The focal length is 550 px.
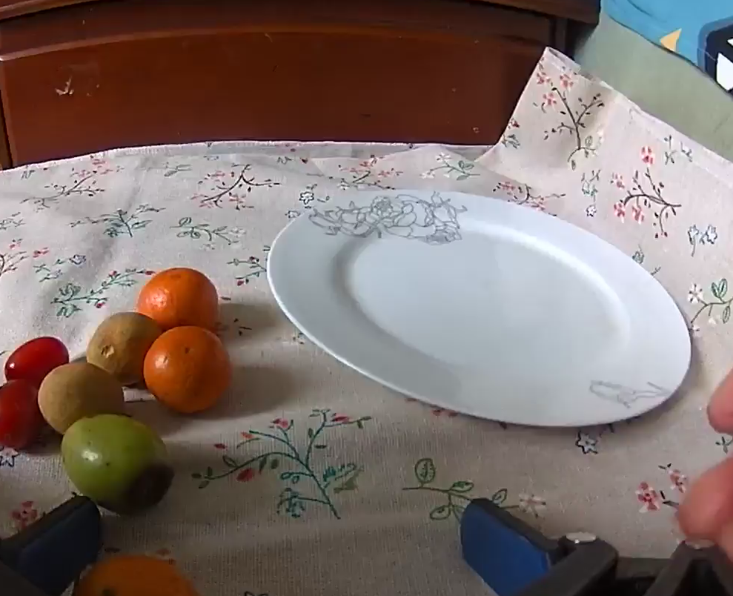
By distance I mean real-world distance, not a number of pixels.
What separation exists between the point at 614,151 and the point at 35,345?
34.4 centimetres

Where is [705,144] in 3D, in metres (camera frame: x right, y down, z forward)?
(0.189, -0.090, 0.256)

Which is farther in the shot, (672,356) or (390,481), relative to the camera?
(672,356)

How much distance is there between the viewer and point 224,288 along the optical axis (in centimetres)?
25.7

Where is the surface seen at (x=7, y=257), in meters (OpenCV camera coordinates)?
(-0.208, -0.030, 0.274)

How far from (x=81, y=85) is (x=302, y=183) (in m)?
0.198

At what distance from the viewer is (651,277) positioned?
283mm

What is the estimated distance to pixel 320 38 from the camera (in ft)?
1.228

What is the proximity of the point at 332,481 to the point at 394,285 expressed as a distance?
0.395 ft

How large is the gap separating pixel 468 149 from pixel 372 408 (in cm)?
29.3

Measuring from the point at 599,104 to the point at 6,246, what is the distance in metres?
0.402

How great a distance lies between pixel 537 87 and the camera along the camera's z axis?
1.202ft

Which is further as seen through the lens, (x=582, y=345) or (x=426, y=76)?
(x=426, y=76)

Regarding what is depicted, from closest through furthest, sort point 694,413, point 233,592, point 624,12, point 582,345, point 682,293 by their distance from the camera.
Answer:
point 233,592, point 694,413, point 582,345, point 682,293, point 624,12

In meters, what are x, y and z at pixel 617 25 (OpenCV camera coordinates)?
(0.187, -0.201, 0.337)

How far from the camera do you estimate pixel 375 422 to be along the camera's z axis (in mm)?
187

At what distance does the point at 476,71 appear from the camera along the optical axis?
39.8 centimetres

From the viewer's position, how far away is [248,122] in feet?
1.328

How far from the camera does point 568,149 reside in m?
0.380

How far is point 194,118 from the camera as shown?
39.7 cm

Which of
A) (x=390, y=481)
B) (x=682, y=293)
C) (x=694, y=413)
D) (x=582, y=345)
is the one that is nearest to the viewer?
(x=390, y=481)

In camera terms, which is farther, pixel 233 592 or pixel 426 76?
pixel 426 76

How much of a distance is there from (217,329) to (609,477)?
16.7 centimetres
